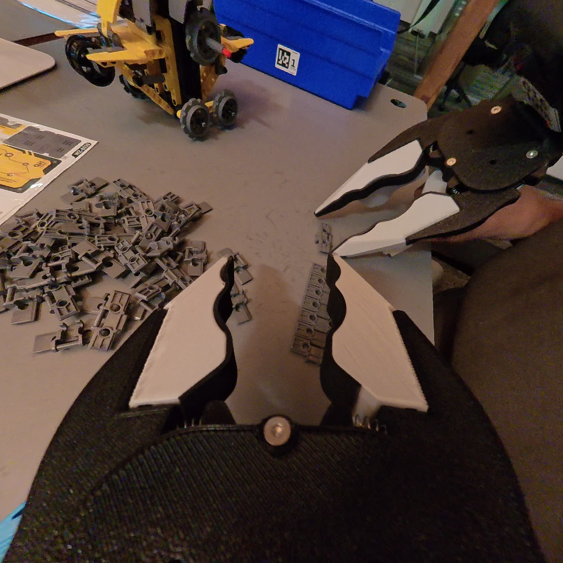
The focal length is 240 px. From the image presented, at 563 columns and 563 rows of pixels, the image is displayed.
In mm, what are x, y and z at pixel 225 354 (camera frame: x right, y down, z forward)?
(-18, 23, 74)

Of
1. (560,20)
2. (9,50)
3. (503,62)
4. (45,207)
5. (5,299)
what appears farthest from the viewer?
(503,62)

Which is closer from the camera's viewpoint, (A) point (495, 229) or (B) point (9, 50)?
(A) point (495, 229)

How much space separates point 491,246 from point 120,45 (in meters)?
0.58

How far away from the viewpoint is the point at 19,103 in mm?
256

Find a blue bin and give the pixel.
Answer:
[320, 45]

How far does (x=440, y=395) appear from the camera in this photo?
63 millimetres

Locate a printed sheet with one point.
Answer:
[33,158]

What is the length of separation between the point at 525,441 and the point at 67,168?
0.41 m

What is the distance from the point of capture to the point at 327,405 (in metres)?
0.16

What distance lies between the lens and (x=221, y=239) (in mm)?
217

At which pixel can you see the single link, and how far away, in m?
[324, 237], 0.241 m

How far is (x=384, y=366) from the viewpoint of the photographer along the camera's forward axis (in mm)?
71

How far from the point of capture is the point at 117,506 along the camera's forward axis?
0.04 meters

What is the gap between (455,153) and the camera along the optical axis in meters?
0.18

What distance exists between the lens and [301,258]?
22.4 centimetres

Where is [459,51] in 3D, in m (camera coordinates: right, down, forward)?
(1.456, -1.877, 1.928)

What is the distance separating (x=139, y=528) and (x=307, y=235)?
22.7 cm

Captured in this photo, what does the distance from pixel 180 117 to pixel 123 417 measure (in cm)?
29.7

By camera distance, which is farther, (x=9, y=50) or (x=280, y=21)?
(x=280, y=21)
